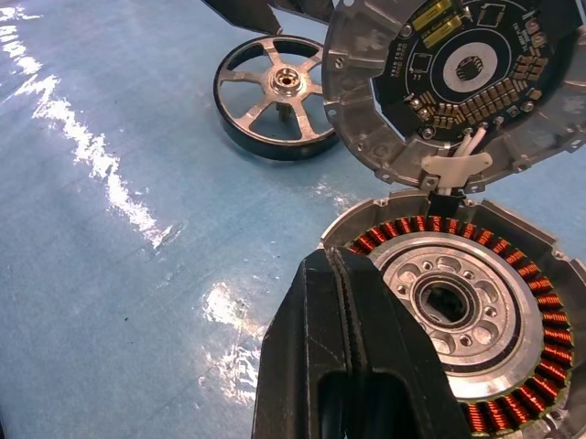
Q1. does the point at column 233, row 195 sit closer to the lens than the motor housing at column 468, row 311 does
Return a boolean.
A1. False

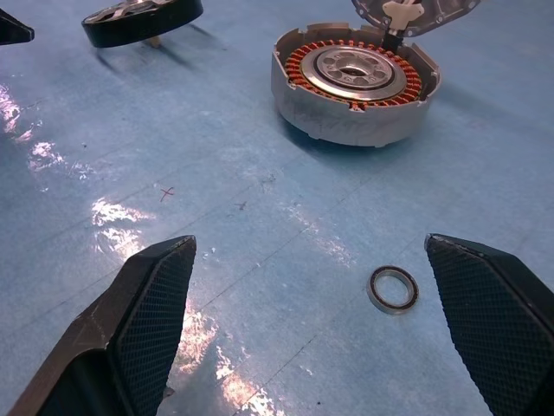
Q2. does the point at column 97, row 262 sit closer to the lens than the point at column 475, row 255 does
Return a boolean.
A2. False

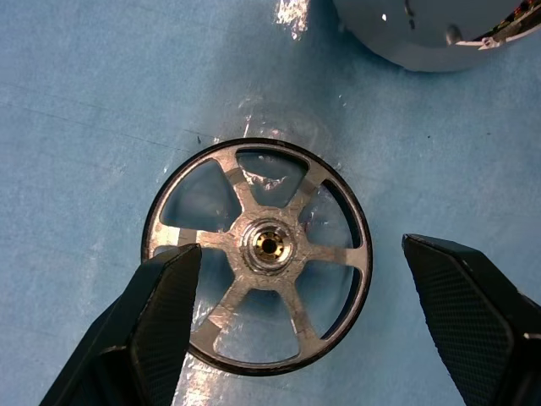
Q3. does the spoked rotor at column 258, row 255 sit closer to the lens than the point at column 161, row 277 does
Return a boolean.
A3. False

